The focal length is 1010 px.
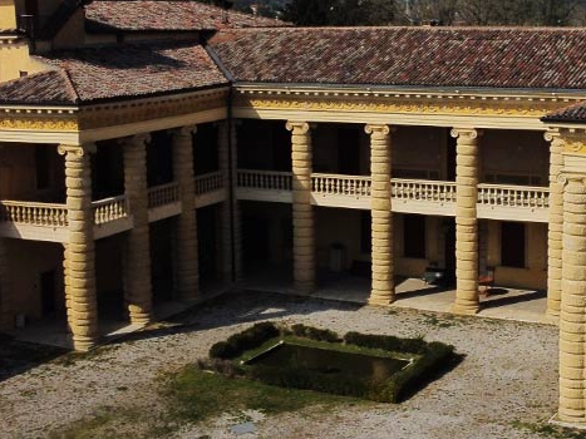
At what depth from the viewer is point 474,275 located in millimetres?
36352

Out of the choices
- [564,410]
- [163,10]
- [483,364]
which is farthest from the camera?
[163,10]

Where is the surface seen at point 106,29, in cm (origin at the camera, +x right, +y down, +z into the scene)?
(-726, -740, 3945)

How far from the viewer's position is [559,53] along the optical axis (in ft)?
115

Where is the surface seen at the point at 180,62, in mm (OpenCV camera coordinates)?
(-4396, -6152, 39437)

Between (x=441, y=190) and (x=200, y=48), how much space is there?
39.8 ft

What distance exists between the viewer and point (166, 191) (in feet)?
122

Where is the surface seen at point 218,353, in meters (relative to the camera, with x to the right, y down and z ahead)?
(-2.32, 4.21, 32.23)

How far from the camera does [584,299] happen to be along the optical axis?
2537 centimetres

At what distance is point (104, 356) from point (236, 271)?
31.3 feet

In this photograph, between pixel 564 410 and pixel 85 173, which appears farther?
pixel 85 173

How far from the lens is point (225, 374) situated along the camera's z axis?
3092 centimetres

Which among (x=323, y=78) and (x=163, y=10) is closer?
(x=323, y=78)

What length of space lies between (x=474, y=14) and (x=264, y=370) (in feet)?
178

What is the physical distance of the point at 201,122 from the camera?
37911 mm

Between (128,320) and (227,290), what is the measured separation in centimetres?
509

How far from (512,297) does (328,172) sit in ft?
30.2

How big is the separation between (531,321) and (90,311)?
49.5ft

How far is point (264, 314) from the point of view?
123ft

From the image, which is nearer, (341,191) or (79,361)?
(79,361)

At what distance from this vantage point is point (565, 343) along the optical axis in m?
25.8

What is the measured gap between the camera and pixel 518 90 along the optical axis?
33.1 metres

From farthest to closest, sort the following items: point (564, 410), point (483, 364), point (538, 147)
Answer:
1. point (538, 147)
2. point (483, 364)
3. point (564, 410)
